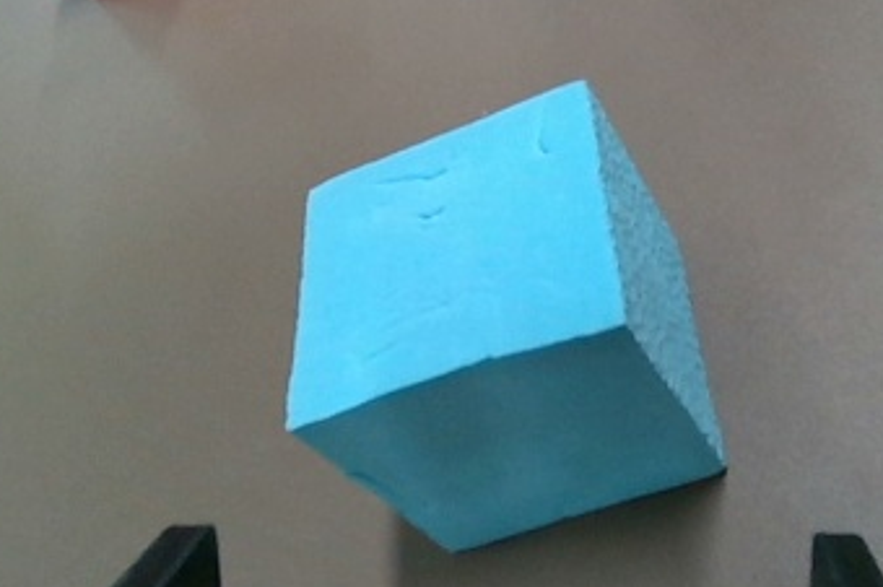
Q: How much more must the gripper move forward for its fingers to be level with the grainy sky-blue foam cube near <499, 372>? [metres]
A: 0.008 metres
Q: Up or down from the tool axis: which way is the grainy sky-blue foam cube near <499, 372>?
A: up
